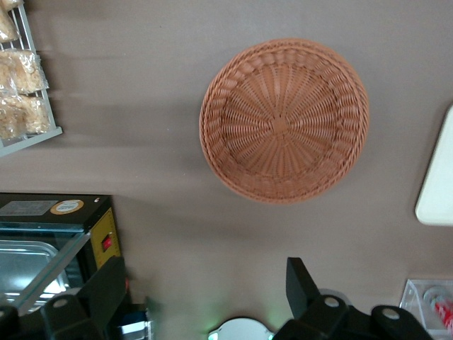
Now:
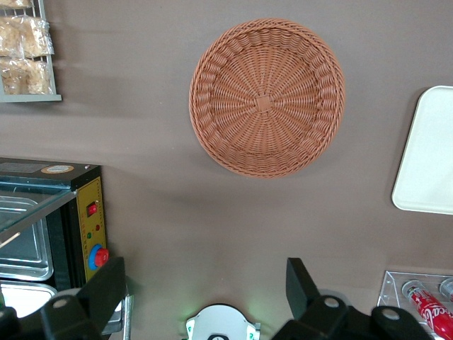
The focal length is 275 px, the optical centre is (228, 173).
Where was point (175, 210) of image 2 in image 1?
[191, 233]
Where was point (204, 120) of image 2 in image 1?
[217, 147]
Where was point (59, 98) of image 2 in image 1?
[60, 132]
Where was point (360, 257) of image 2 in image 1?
[381, 268]
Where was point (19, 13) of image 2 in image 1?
[6, 46]
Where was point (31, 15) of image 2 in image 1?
[19, 48]
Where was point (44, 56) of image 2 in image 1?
[39, 91]
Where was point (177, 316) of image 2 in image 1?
[199, 330]
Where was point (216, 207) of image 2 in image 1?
[232, 229]
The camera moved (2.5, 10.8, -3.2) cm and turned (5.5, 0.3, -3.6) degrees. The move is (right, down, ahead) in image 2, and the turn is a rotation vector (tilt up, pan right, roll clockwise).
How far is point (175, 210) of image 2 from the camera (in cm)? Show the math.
Match in image 1: (191, 233)
Lens distortion: small
Corrected for the turn = (191, 233) rotated by (-5.5, -0.3, 3.6) degrees = (184, 259)
Parallax in y = 259 − 210 = 49 px
Pixels from centre = 259 − 173 = 86 px
Depth = (focal length × move down − pixels from centre × move ahead) ÷ parallax = (275 × 10.8 − 86 × (-3.2)) ÷ 49 = (2970 − (-275.2)) ÷ 49 = 3245.2 ÷ 49 = 66.2 cm
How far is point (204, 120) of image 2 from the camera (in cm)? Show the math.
Match in image 1: (217, 147)
Lens distortion: small
Corrected for the turn = (217, 147) rotated by (-5.5, -0.3, 3.6) degrees = (216, 173)
Parallax in y = 173 − 120 = 53 px
Pixels from centre = 173 − 173 = 0 px
Depth = (focal length × move down − pixels from centre × move ahead) ÷ parallax = (275 × 10.8 − 0 × (-3.2)) ÷ 53 = (2970 − 0) ÷ 53 = 2970 ÷ 53 = 56.0 cm
